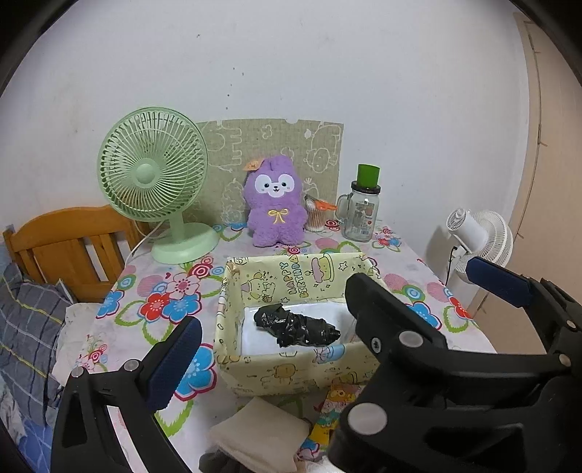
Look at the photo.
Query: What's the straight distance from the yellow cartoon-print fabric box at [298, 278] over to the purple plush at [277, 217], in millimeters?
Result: 208 millimeters
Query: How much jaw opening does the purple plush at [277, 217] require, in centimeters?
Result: 12.0 centimeters
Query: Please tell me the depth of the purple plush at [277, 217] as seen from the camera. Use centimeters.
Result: 48.5 centimeters
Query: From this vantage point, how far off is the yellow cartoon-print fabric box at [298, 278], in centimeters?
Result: 31.6 centimeters
